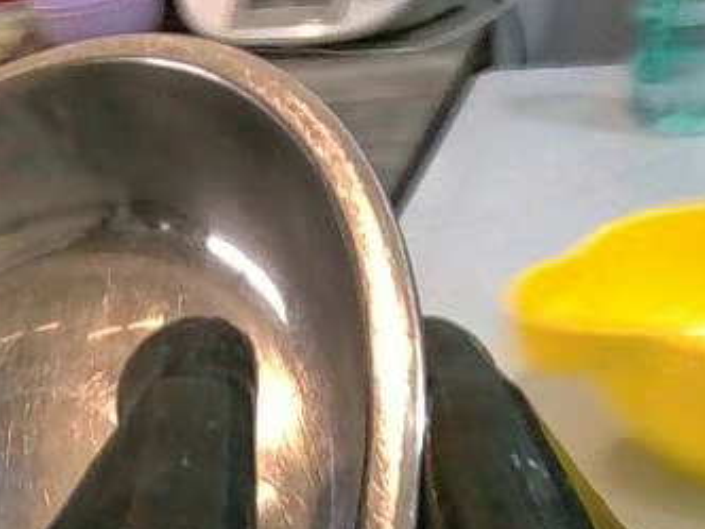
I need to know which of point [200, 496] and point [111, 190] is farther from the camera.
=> That would be point [111, 190].
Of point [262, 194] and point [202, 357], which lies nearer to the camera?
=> Going with point [202, 357].
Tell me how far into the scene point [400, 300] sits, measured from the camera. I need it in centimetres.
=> It's about 8.5 cm away.
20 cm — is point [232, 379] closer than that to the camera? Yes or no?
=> yes
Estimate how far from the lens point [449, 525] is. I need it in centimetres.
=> 6.6 cm, roughly.
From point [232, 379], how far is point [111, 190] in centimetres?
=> Around 8.9 cm.
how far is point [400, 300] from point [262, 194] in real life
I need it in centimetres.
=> About 5.0 cm.
